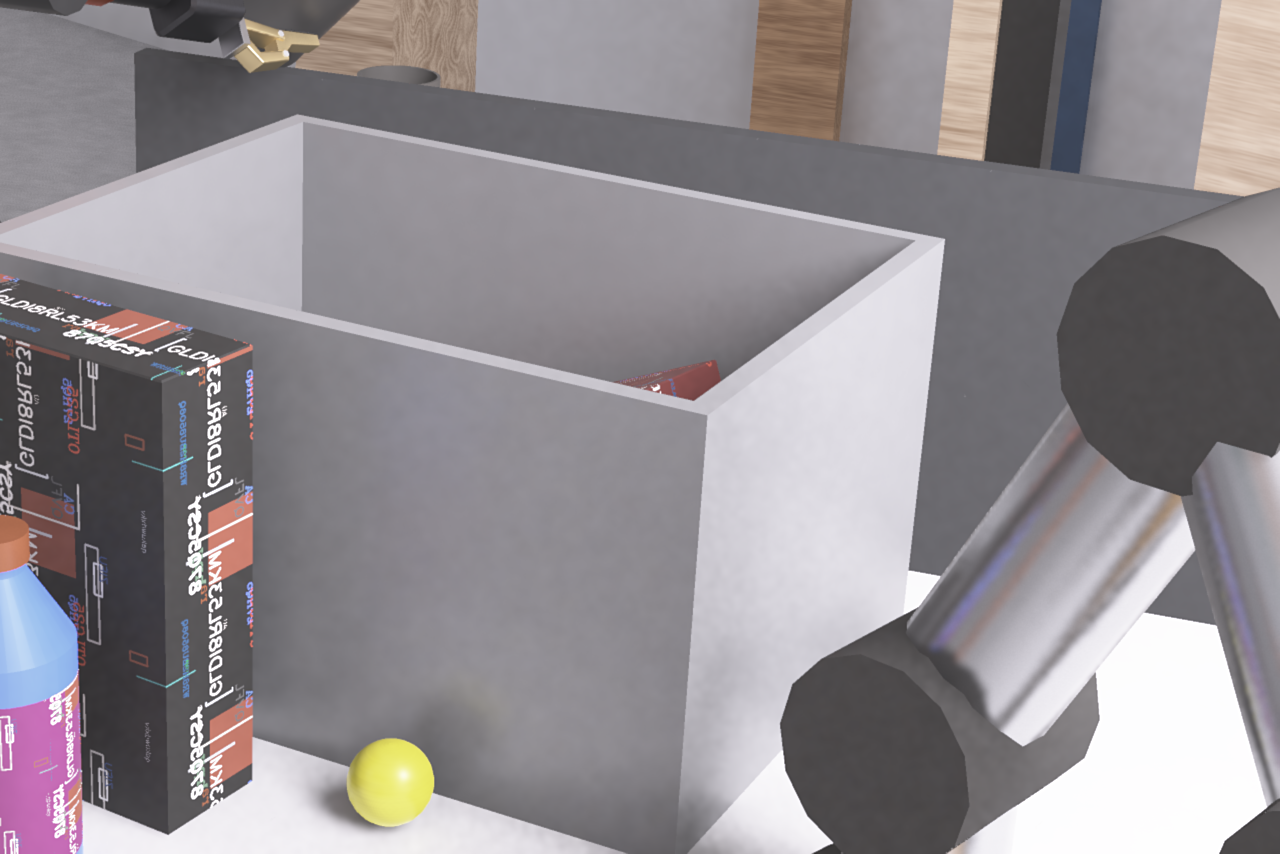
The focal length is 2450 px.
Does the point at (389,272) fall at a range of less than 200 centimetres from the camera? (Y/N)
Y.
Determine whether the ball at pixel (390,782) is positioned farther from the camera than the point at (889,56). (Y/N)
N.
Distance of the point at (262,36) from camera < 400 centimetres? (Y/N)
Y.
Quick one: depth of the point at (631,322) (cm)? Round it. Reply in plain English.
It's about 136 centimetres away.
